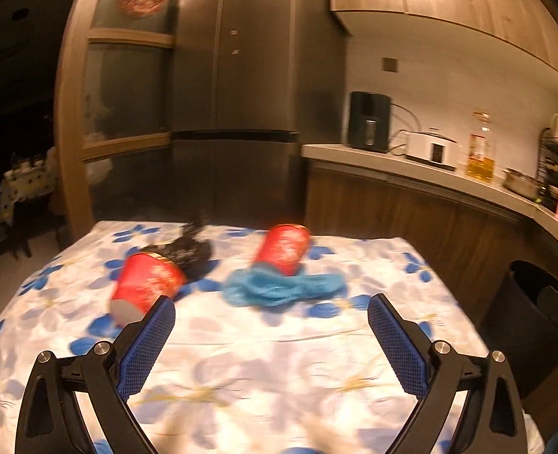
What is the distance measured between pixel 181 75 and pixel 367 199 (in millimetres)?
1047

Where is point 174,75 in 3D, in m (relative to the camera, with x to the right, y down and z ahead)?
(-0.527, -0.789, 0.950)

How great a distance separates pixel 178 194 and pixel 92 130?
0.59 meters

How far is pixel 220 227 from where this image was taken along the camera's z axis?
1.620 ft

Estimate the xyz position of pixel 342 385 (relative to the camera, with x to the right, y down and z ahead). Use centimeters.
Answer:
(6.0, 14.5, 17.7)

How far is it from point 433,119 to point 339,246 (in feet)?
3.66

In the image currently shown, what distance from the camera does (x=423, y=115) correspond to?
103.1cm

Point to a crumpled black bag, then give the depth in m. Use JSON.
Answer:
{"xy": [187, 250], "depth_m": 0.310}

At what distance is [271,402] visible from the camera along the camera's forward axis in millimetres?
160

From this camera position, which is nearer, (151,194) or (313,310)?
(313,310)

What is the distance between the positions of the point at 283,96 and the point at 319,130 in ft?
1.02

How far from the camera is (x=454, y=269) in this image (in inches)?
28.66

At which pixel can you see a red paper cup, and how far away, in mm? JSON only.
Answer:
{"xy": [282, 248], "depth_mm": 296}

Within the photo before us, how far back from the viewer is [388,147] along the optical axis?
1061 mm

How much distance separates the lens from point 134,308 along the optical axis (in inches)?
7.51

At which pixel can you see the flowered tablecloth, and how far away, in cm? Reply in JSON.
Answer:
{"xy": [273, 366], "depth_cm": 19.6}

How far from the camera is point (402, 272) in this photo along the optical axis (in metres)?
0.39

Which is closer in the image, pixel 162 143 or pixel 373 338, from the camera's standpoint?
pixel 373 338

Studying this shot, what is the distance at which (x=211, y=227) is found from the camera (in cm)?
48.8

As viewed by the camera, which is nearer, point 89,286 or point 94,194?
point 89,286

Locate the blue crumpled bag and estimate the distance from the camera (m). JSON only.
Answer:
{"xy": [280, 288], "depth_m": 0.268}
